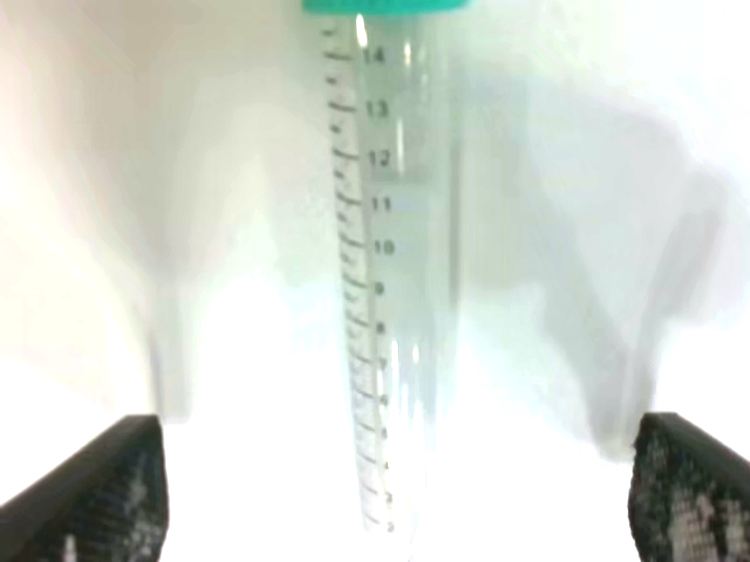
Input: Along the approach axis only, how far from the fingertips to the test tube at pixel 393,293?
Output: about 9 millimetres
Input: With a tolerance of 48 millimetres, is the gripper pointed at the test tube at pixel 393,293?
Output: yes
